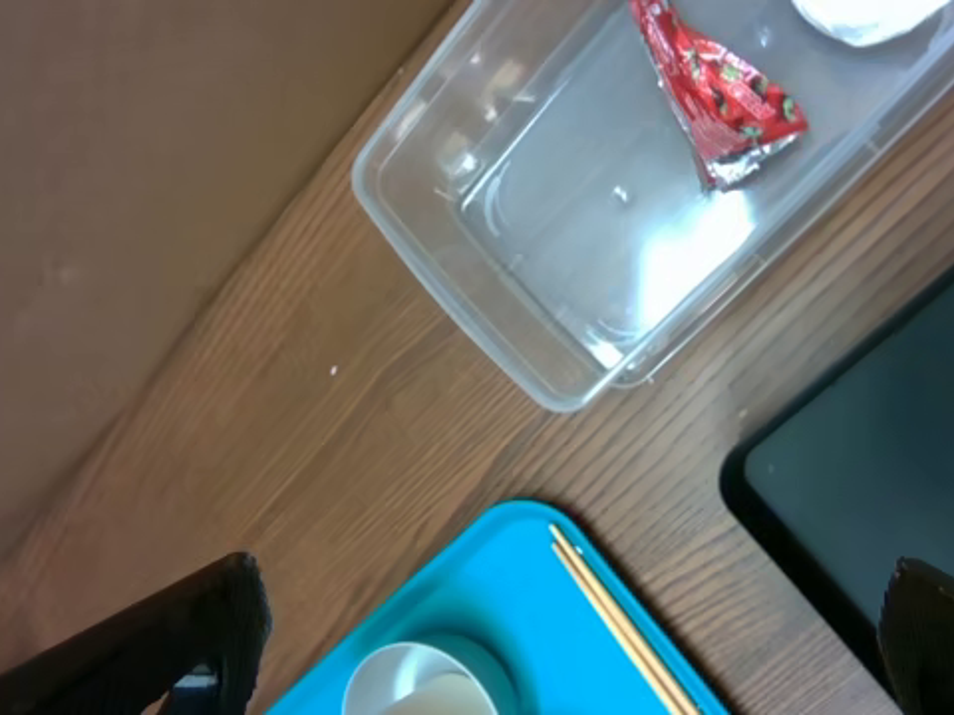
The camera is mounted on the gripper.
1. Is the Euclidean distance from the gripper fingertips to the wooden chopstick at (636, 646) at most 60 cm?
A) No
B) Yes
B
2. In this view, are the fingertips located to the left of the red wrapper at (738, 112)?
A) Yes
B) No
A
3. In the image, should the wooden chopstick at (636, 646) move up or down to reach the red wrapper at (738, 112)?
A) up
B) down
A
